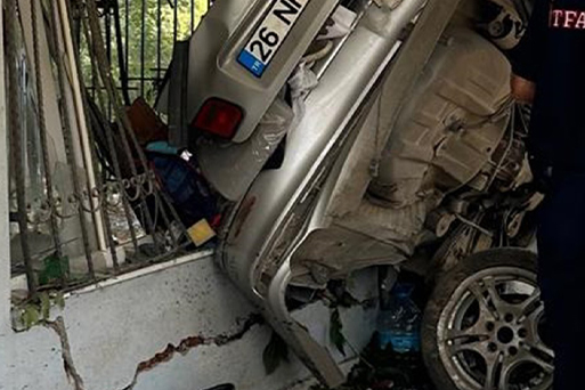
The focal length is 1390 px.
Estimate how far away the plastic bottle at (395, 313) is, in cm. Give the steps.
Edge pixels: (400, 280), (397, 353)
True size ~ 34.6 cm
Apparent size = sqrt((400 - 397)**2 + (353 - 280)**2) = 73 px
Distance from the camera = focal length * true size / apparent size = 1390 * 34.6 / 73 = 658.8 cm
